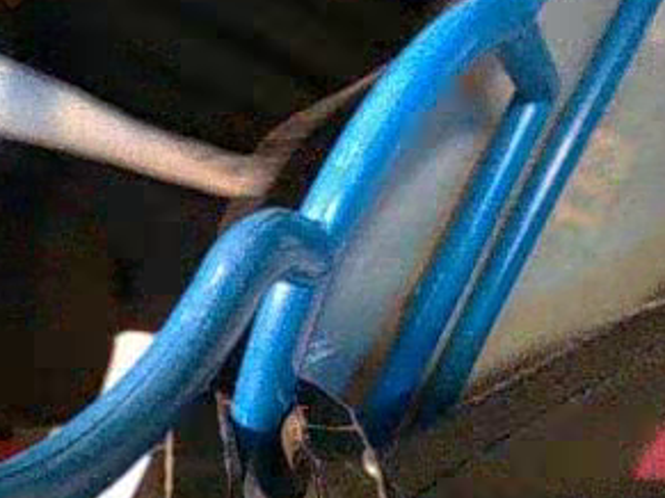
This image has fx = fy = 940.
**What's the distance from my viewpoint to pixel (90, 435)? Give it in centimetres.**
Pixel (90, 435) appears at a camera distance of 7.3 cm.

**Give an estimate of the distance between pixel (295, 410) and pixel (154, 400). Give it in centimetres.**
Pixel (154, 400) lies at a distance from pixel (295, 410) of about 2.0 cm.

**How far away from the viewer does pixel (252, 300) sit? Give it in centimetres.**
The camera sees pixel (252, 300) at a depth of 8.5 cm.

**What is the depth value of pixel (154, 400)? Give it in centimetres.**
The estimated depth of pixel (154, 400) from the camera is 7.7 cm.

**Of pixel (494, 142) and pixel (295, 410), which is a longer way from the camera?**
Measured from the camera, the farther of pixel (494, 142) and pixel (295, 410) is pixel (494, 142).

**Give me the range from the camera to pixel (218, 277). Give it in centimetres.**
The depth of pixel (218, 277) is 8.4 cm.

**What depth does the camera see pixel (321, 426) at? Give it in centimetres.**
The camera depth at pixel (321, 426) is 9.0 cm.

